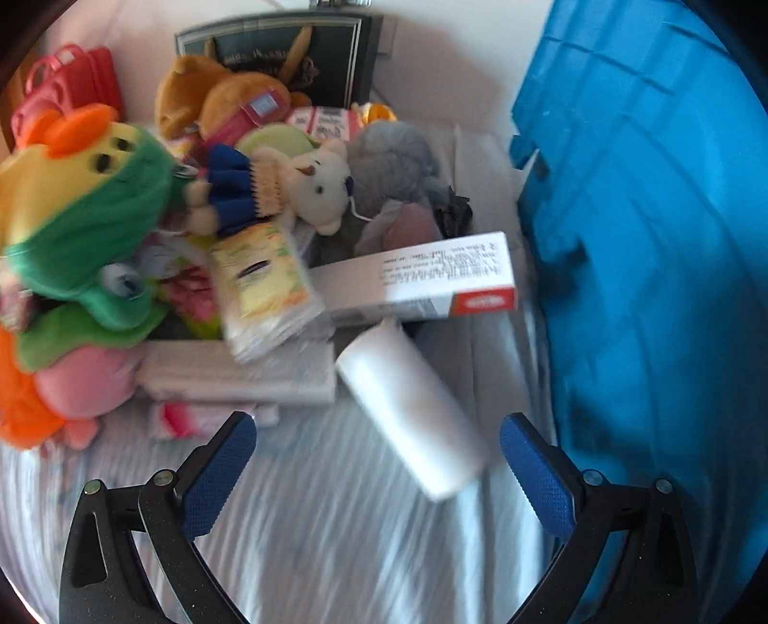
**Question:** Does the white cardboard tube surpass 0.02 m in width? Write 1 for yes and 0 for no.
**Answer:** 1

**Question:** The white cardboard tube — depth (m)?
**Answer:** 0.162 m

